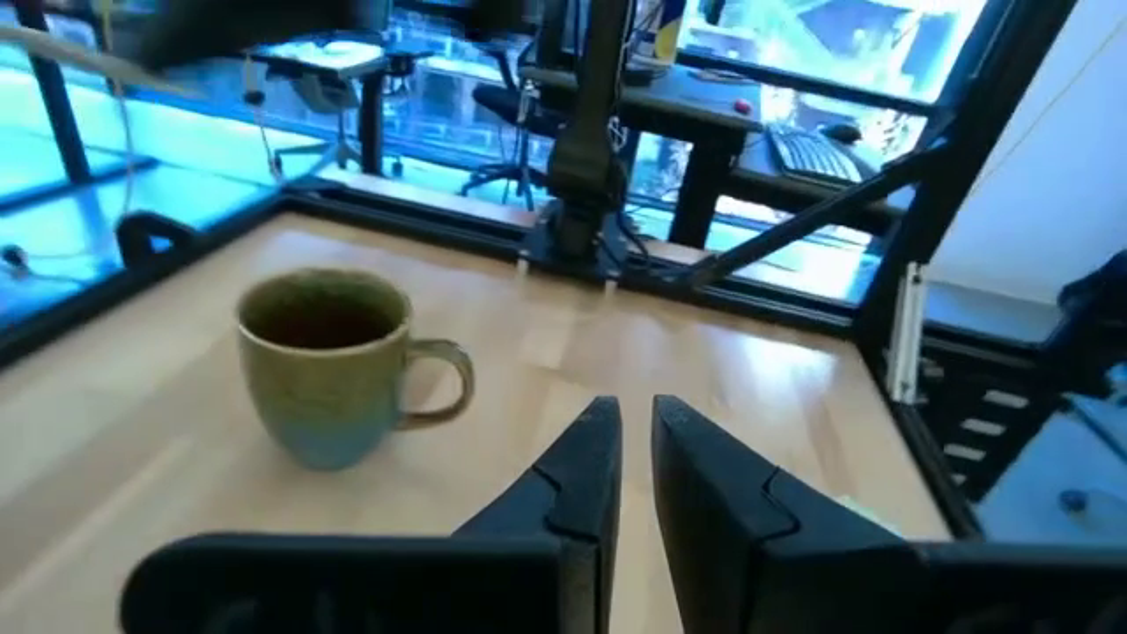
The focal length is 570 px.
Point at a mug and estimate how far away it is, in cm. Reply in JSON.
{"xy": [326, 361], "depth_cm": 31.3}
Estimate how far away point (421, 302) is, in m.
0.584
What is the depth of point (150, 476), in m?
0.354
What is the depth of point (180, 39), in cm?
18.4
